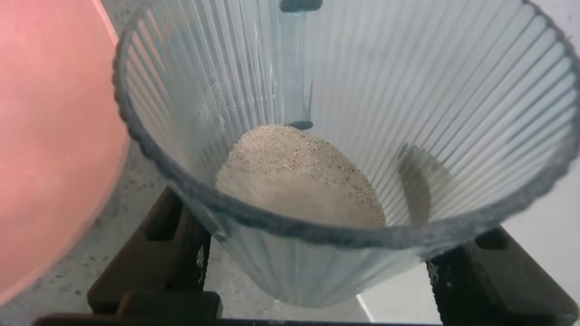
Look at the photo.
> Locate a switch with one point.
Switch not visible.
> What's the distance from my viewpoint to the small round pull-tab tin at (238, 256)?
Not found.
